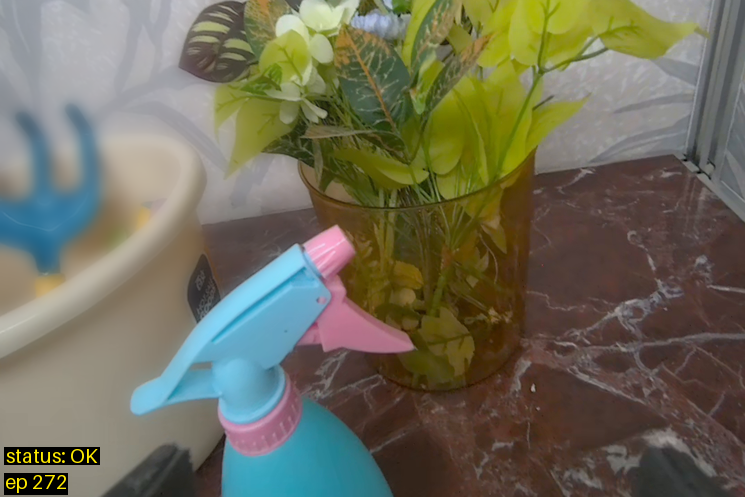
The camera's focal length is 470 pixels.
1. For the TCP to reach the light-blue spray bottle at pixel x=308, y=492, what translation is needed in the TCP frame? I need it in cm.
left by 4.4; down by 10.3; forward by 6.1
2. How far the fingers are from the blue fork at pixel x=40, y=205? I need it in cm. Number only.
36.0
